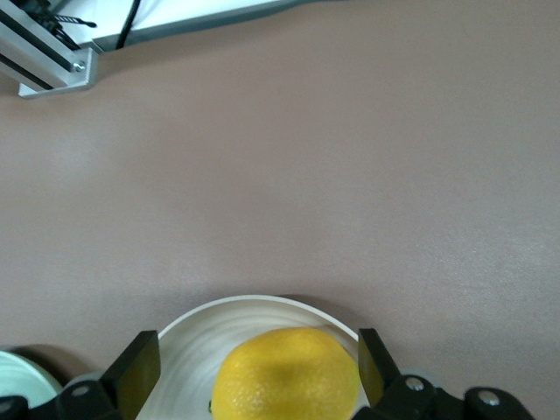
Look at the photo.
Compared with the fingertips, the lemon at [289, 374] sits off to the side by 14 mm right.
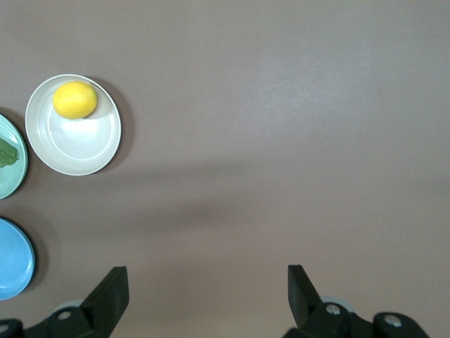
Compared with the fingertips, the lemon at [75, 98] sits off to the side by 254 mm left.
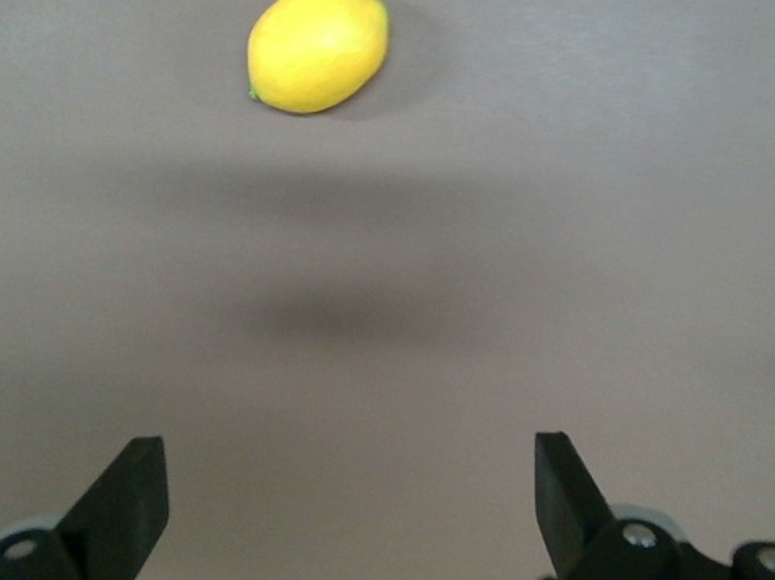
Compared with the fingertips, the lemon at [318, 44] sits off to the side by 24 mm left.
